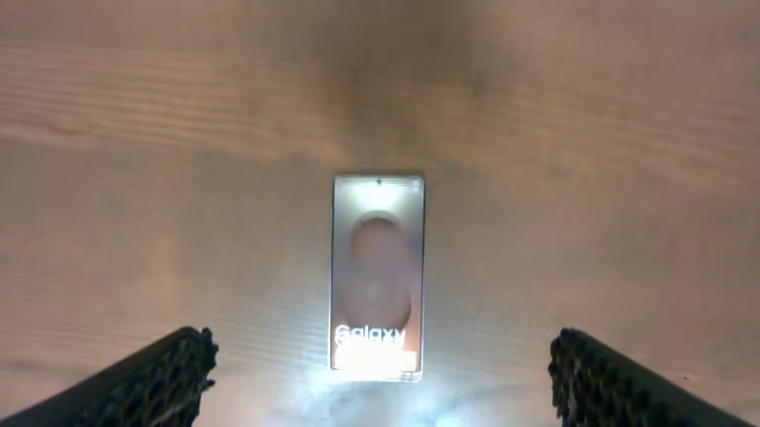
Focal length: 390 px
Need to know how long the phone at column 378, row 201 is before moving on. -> around 17.1 cm
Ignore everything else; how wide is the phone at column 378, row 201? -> around 7.6 cm
